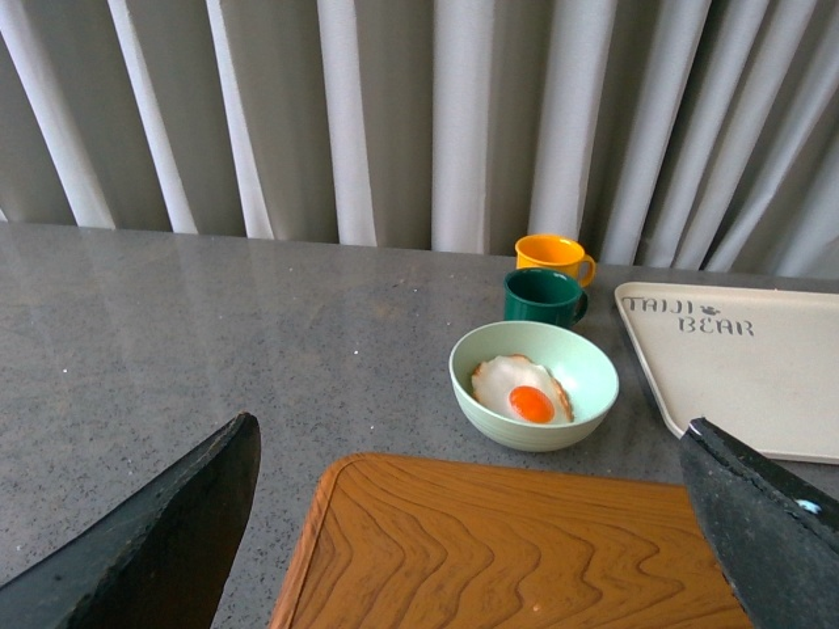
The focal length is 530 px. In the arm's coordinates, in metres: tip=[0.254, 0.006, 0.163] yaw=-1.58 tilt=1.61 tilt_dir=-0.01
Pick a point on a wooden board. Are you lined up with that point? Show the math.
Wooden board: pixel (412, 543)
Going straight down, the gripper lands: below the image
Gap right in the image ≈ -0.007 m
Gap up in the image ≈ 0.140 m
Image right, in the arm's axes = (cos(yaw), sin(yaw)) = (cos(-1.58), sin(-1.58)) = (-0.009, -1.000)
Image up, in the arm's axes = (-sin(yaw), cos(yaw)) = (1.000, -0.009)
Move = gap right * image right + gap up * image up = -0.007 * (-0.009, -1.000) + 0.140 * (1.000, -0.009) = (0.140, 0.006) m
Goal = tip + move = (0.254, 0.006) + (0.140, 0.006) = (0.394, 0.012) m
Length of the move = sqrt(0.140^2 + 0.006^2) = 0.140 m
Lined up (within 0.02 m)? 0.140 >= 0.02, so no
